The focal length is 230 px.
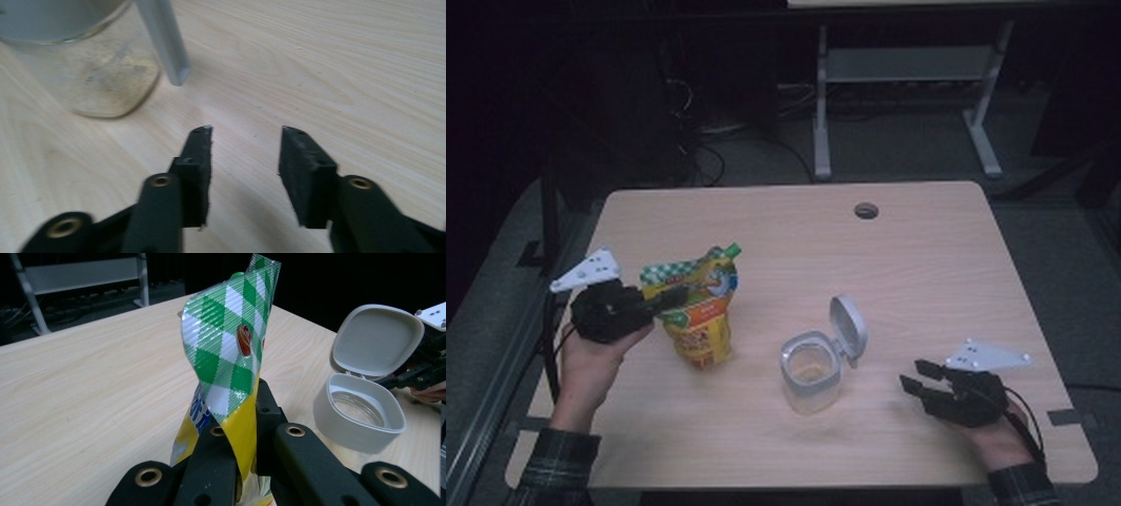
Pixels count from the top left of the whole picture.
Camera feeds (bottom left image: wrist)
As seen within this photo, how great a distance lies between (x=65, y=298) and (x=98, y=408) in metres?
1.955

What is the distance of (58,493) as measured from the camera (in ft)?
0.718

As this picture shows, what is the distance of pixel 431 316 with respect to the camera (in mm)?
309

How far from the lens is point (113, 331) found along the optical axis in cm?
43.5

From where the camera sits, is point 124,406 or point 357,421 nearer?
point 357,421

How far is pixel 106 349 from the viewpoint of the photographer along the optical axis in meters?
0.391

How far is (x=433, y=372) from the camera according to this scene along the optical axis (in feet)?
1.052

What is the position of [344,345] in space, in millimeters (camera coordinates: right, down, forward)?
(136, -39, 256)

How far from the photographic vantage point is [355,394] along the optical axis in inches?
10.36

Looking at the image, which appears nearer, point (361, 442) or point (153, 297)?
point (361, 442)

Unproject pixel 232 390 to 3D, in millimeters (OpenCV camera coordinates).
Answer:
(3, 3, 64)

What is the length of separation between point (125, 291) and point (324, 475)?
238.4 centimetres

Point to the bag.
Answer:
[232,348]

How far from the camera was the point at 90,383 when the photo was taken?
0.329 meters

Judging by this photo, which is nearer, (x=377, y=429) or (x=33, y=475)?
(x=377, y=429)

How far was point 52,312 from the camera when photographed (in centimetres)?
166.7

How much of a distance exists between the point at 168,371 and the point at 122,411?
10.1cm

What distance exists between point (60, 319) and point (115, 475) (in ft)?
5.947
